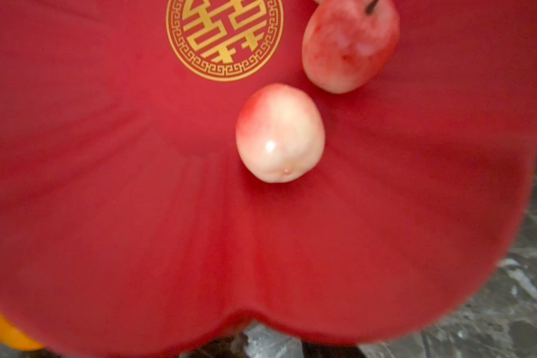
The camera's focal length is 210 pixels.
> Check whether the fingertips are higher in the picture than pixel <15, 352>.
Yes.
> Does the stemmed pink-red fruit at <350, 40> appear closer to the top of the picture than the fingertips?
Yes.
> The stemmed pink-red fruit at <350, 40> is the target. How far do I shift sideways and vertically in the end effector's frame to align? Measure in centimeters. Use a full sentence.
To center the stemmed pink-red fruit at <350, 40> on the tool axis, the gripper moves 3.9 centimeters right and 9.8 centimeters up.
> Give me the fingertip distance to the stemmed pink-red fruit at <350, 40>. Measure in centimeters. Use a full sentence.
Right now, the stemmed pink-red fruit at <350, 40> is 10.9 centimeters from the gripper tips.
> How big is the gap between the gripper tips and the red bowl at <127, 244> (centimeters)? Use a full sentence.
From the fingertips, the distance to the red bowl comes to 5.6 centimeters.
